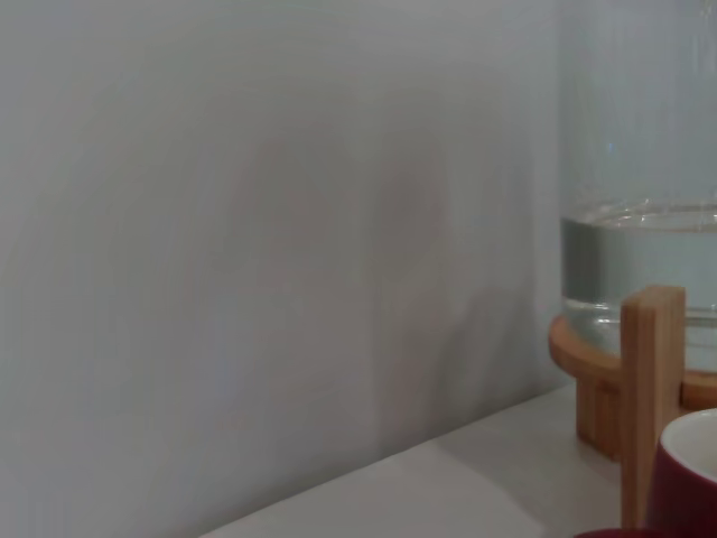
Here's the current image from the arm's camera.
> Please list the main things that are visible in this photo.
Clear container of liquid, wooden stand, red cup with white interior, partial red object, white surface, pale wall
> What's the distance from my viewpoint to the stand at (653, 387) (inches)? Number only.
10.8
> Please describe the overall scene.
The view is mostly filled by a plain, pale wall with soft shadows above a white surface. Several objects are gathered at the right side, some of them cut off by the edges of the photo.
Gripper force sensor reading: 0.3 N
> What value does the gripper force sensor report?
0.3 N
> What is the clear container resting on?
The clear container is resting on a wooden stand.
